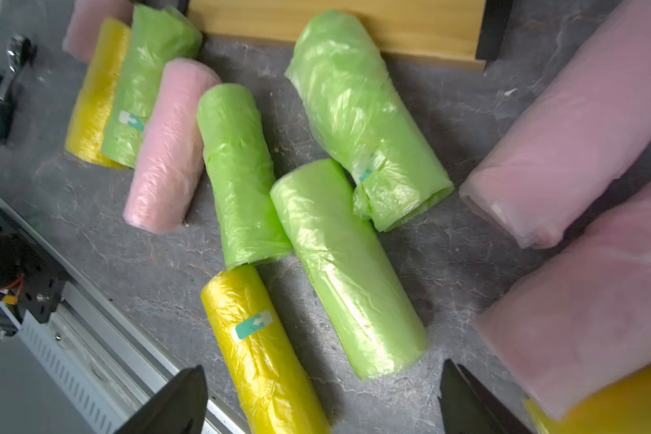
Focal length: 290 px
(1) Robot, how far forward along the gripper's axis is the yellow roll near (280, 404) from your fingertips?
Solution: 6.2 cm or so.
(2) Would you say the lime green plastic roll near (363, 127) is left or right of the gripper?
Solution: My answer: right.
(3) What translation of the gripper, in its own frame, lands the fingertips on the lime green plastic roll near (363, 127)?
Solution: It's 2.8 cm right, 5.9 cm up and 13.2 cm forward.
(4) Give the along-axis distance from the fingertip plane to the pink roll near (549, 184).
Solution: 7.5 cm.
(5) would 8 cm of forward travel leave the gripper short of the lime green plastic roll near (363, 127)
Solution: Yes.
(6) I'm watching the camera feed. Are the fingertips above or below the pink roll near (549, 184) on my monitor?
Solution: The fingertips appear below the pink roll near (549, 184) in the camera image.
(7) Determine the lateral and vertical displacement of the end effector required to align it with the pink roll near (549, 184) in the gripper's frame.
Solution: The in-plane displacement from the gripper axis to the pink roll near (549, 184) amounts to 11.3 cm right and 4.2 cm up.
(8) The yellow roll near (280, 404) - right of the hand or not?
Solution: No.
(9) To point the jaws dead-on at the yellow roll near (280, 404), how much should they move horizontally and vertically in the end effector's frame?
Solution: The alignment correction needed for the yellow roll near (280, 404) in the gripper frame is 2.7 cm left and 10.0 cm down.
